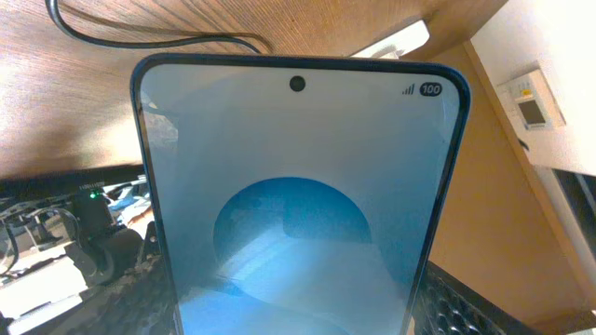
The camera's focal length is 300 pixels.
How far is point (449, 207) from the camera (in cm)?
82.7
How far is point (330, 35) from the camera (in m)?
0.354
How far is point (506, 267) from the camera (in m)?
0.803
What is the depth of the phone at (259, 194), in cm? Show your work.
Physical size ~ 7.6 cm
Opposite edges: (151, 193), (444, 196)
Size in the image = sqrt((444 - 151)**2 + (196 - 193)**2) = 293 px
Distance = focal length * physical size / size in the image = 300 * 7.6 / 293 = 7.8 cm
